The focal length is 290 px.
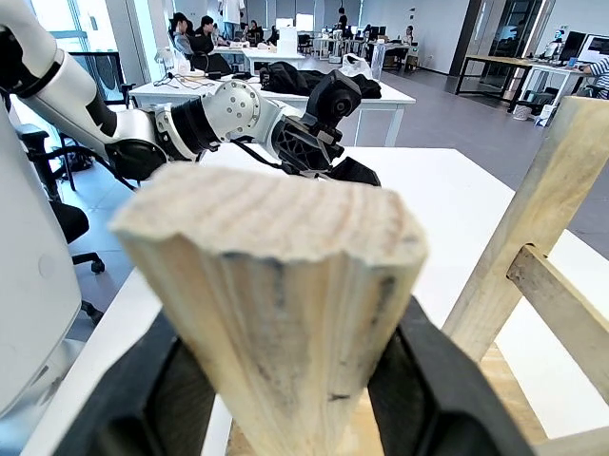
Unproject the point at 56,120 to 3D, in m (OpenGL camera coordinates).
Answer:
(-0.265, 0.147, -0.316)

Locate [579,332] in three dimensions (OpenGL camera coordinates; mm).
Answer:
(133, -37, -136)

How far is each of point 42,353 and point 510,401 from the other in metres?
0.398

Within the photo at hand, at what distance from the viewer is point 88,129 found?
0.333 m

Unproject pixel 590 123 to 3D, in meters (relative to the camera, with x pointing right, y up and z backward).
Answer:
(0.132, 0.059, -0.129)

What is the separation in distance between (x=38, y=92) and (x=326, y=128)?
30.3 centimetres

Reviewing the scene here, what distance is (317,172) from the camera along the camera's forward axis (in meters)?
0.355

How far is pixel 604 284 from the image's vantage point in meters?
0.381

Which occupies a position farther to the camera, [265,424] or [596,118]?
[596,118]

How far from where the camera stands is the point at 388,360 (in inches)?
2.68

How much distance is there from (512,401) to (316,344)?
272 mm

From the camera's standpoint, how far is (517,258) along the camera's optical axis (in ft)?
0.562

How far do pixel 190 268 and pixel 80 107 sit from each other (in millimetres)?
387

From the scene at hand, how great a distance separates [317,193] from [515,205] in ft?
0.508

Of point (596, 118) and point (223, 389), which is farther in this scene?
point (596, 118)

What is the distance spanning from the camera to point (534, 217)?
0.158 meters

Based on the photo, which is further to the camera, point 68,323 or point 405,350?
point 68,323

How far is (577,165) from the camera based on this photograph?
0.461 ft

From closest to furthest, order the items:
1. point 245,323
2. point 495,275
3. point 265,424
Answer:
point 245,323
point 265,424
point 495,275

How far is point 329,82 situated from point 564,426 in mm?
391

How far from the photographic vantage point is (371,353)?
65 mm

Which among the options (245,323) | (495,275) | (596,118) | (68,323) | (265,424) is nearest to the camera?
(245,323)

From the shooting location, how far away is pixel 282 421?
8.2 cm
